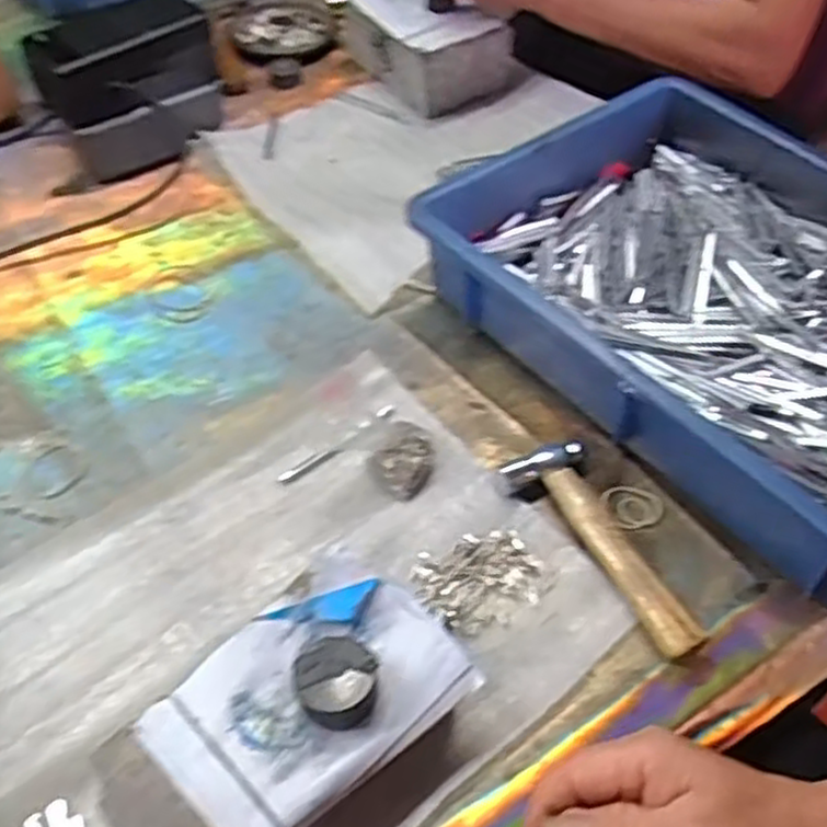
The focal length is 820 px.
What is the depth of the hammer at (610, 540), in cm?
49.5
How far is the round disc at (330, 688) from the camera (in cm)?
38.9
